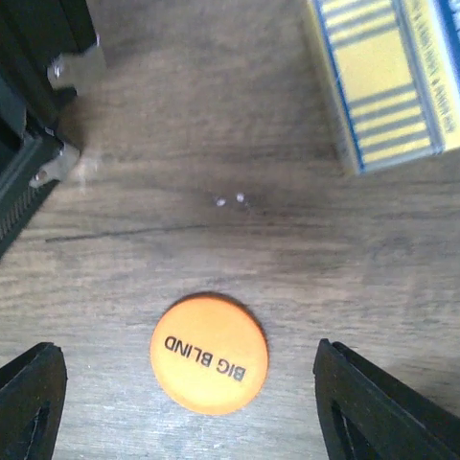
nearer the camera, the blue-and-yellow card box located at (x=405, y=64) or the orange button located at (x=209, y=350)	The blue-and-yellow card box
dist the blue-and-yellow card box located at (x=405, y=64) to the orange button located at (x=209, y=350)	12.2 cm
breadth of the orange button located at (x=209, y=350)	4.8 cm
